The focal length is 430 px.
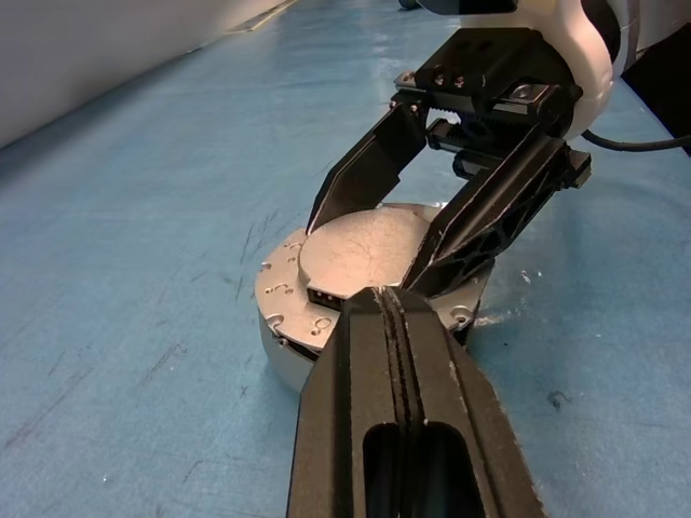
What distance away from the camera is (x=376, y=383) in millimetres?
67

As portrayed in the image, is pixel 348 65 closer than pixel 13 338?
No

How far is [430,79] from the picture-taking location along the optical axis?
0.533ft

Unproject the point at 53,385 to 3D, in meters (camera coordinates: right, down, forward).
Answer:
(-0.147, 0.059, 0.209)

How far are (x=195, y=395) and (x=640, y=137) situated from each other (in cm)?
34.0

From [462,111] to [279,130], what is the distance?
27.0 centimetres

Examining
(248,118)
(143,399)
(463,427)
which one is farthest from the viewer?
(248,118)

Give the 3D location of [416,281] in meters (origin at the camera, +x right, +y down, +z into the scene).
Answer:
(0.022, 0.004, 0.133)

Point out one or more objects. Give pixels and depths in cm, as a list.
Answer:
- closed motor housing [367,271]: 15.0 cm

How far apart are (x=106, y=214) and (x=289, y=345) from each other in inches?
9.99

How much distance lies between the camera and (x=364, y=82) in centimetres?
46.0

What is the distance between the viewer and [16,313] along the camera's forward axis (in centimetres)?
25.6

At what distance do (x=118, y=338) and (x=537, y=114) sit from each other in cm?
22.4

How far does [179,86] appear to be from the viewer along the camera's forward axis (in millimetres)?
551

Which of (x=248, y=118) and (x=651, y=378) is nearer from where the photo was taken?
(x=651, y=378)

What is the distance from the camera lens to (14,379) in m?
0.217

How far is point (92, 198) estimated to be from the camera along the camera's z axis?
0.350 m

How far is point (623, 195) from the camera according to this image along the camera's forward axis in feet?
0.835
